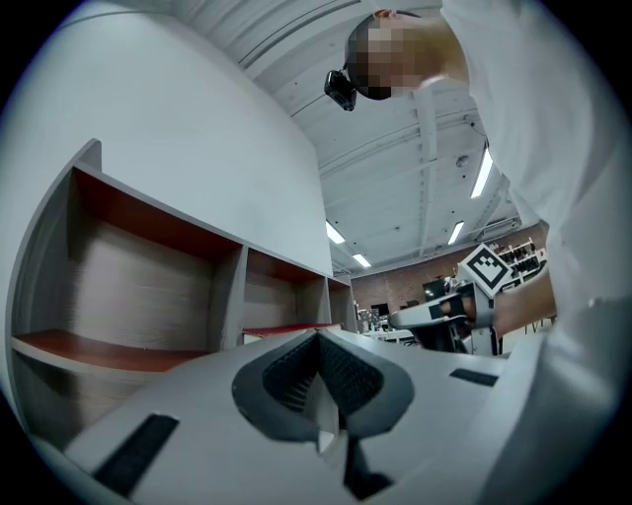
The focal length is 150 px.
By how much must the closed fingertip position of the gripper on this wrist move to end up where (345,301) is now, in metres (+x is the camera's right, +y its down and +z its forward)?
(0.140, 0.176, 0.576)

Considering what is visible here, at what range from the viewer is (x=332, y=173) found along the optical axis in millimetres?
1940

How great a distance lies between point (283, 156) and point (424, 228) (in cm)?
350.7

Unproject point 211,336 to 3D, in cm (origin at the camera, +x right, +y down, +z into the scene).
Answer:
(-20.2, 16.5, 23.8)

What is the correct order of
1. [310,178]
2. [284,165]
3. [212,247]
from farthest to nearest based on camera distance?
[310,178] → [284,165] → [212,247]

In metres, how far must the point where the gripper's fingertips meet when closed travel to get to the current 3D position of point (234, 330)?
0.179

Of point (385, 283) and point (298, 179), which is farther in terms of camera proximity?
point (385, 283)

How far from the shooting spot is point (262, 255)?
1.022 feet

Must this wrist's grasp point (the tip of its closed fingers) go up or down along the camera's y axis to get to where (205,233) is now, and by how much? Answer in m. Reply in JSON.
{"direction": "up", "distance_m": 0.087}

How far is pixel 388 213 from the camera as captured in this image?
9.132 ft

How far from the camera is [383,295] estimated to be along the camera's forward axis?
4.315 m

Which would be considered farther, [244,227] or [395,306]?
[395,306]

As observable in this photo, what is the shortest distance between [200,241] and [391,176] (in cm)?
235.8

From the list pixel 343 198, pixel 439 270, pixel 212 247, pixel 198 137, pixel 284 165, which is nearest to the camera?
pixel 212 247

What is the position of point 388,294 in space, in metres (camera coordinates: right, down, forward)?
(2.305, 1.269, 4.256)

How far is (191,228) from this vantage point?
0.195 meters

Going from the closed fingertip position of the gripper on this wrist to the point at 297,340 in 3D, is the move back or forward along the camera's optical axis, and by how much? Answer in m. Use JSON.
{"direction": "back", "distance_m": 0.018}

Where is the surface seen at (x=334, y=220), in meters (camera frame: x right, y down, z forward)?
(0.398, -0.664, 2.907)

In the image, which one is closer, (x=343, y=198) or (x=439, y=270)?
(x=343, y=198)

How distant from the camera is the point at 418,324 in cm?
15.0

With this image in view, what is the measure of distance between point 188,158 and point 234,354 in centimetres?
51.5

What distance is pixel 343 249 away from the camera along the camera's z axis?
391.2cm

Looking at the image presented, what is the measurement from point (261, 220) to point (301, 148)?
3.393ft

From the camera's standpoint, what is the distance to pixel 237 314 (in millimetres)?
215

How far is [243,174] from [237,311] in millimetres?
500

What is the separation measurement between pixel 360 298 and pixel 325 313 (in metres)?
4.554

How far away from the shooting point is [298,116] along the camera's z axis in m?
1.233
